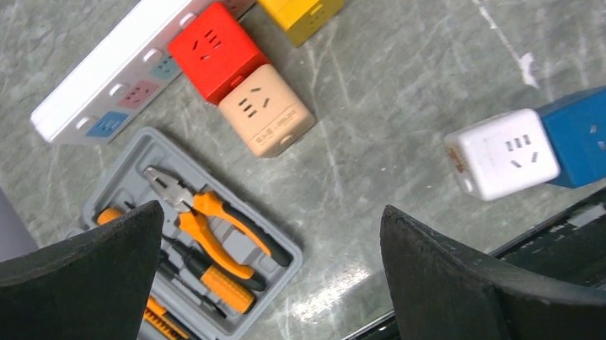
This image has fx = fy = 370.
Only counting the approach direction, the blue cube socket at (x=593, y=121) is forward of the fingertip plane by 11.0cm.
Along the gripper's pointing direction, the white cube at (x=501, y=155) lies ahead of the fingertips by 9.9cm.
Compared with the fingertips, the blue cube socket at (x=593, y=121) sits off to the side by 22.5cm right.
The lateral offset of the white cube at (x=501, y=155) from the gripper fingertips is 16.6cm right.
